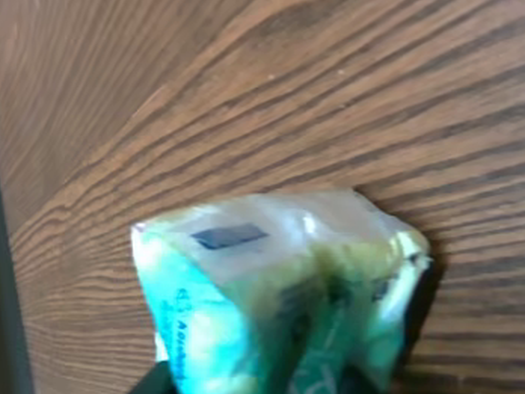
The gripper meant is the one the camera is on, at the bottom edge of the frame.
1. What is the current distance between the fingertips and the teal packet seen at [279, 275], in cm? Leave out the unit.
3.0
